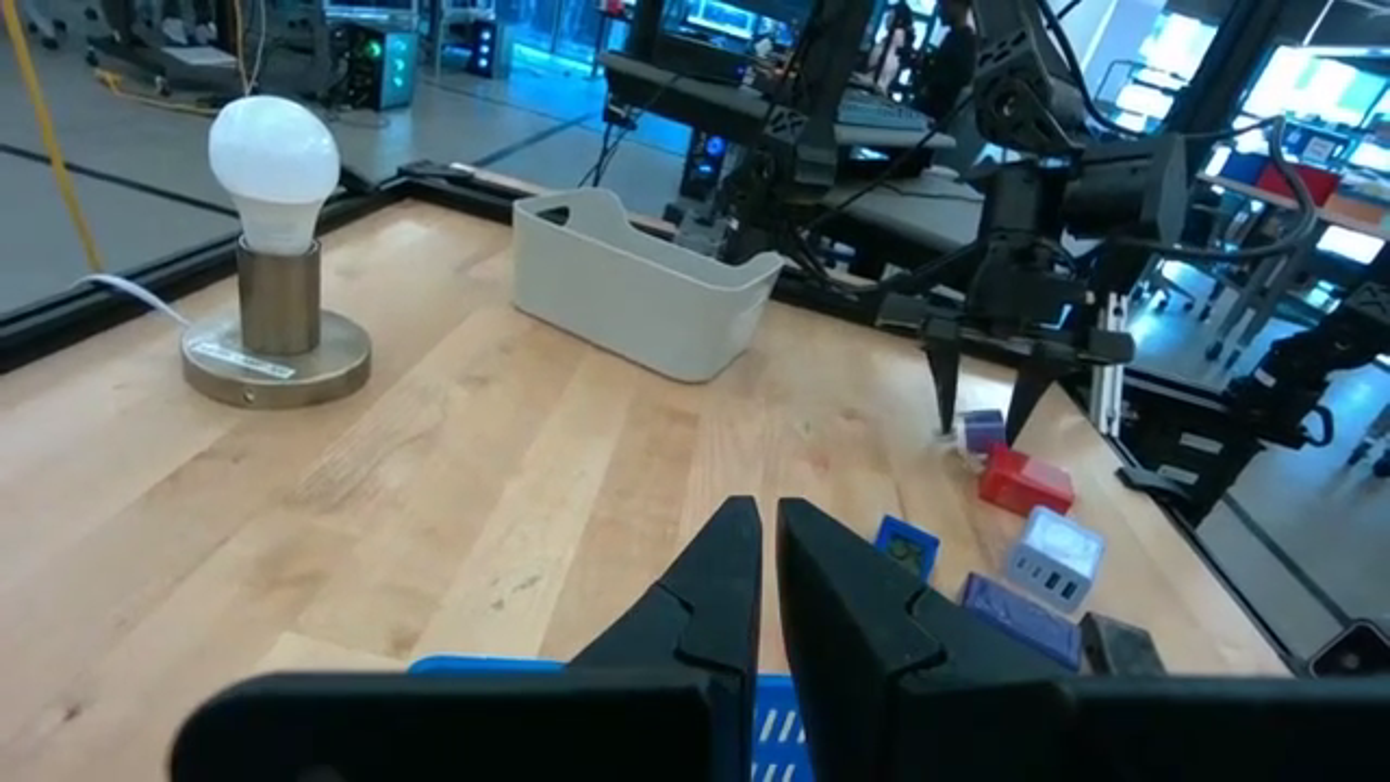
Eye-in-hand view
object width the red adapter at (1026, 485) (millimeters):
41
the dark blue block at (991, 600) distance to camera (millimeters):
371
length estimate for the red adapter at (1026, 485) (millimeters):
60
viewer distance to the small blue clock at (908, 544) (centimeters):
40.2
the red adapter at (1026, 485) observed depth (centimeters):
48.7
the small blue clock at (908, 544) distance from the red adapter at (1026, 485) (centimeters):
13.9
